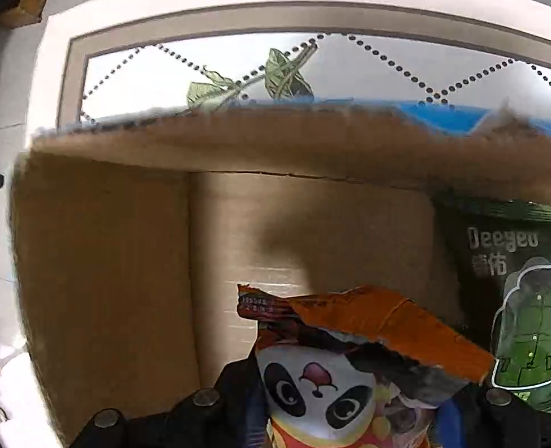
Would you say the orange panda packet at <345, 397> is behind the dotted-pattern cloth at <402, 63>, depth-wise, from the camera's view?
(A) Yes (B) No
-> (B)
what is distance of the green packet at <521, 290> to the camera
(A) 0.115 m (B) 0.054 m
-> (A)
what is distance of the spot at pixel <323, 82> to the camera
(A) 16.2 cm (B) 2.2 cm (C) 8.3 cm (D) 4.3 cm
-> (A)
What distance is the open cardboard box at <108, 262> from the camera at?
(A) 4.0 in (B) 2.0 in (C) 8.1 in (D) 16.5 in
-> (A)
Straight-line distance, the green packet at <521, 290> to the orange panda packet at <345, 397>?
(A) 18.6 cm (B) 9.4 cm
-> (B)
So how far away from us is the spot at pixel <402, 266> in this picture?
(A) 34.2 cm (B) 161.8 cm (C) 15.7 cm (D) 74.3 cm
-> (C)
